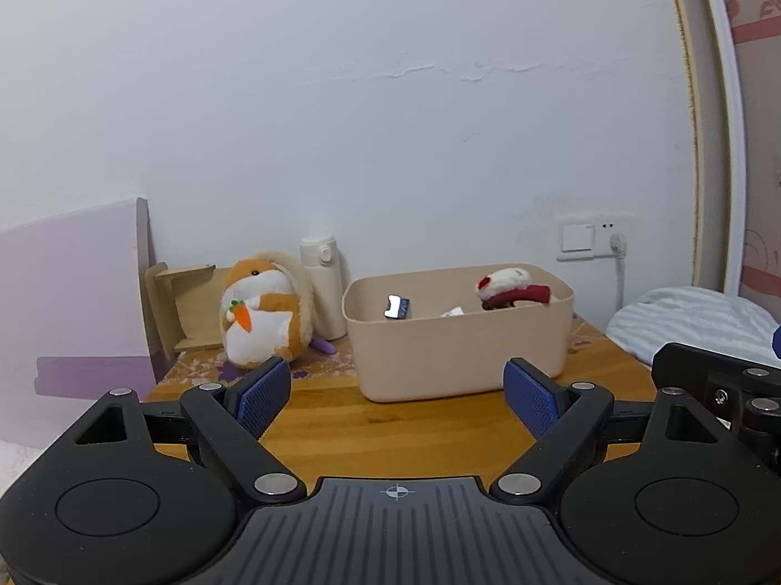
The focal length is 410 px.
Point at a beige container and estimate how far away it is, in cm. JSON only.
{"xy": [457, 340], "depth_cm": 46.6}
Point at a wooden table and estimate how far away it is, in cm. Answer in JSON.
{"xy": [399, 434], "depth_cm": 43.8}
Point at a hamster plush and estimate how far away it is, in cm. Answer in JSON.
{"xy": [263, 314], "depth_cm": 57.3}
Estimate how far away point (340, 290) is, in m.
0.707
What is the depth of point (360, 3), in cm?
64.1
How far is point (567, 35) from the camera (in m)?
0.675
